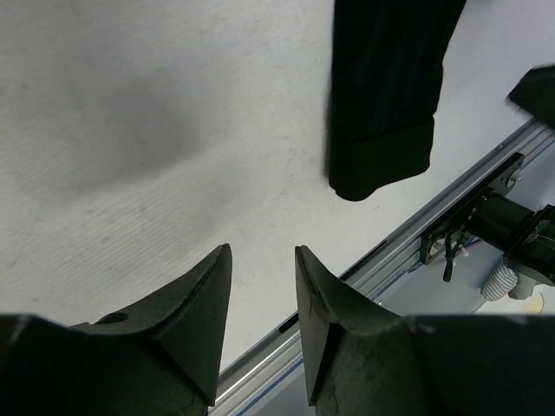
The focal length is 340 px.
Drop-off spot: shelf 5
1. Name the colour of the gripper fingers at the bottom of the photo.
The gripper fingers are black.
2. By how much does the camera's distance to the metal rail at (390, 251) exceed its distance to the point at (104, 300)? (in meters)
Just about 0.19 m.
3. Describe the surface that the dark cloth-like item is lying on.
It is lying on a flat, pale, whitish surface.
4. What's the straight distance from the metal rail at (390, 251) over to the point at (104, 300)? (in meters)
0.30 m
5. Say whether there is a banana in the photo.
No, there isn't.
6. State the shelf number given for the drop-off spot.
Shelf 5
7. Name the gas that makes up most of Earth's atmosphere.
Nitrogen
